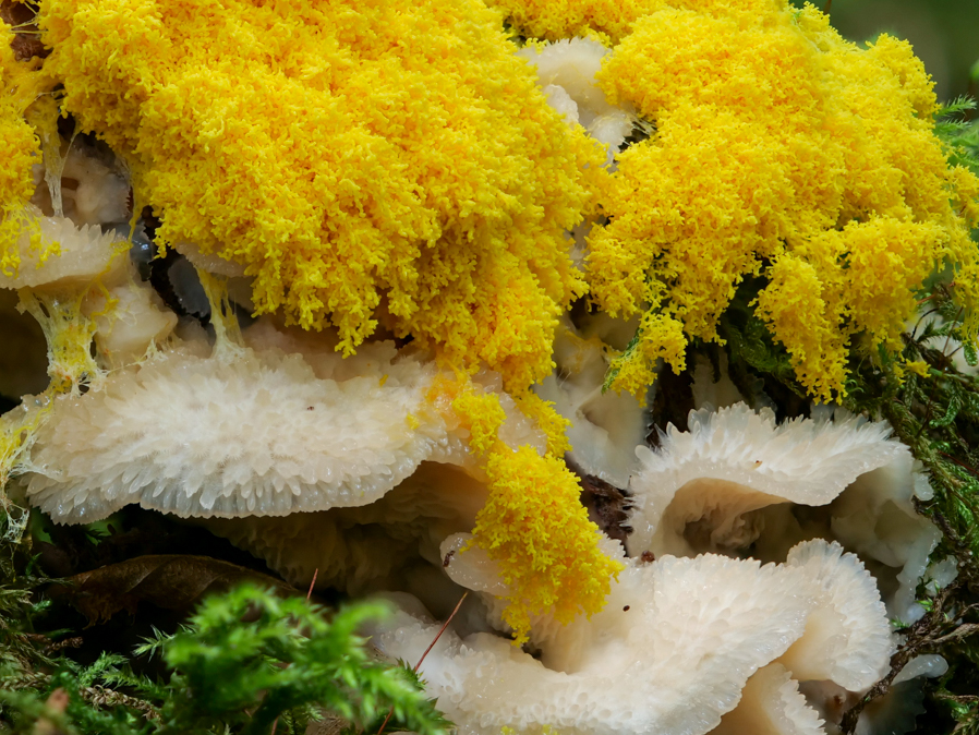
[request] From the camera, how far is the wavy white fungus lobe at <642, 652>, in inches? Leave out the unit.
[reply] 5.7
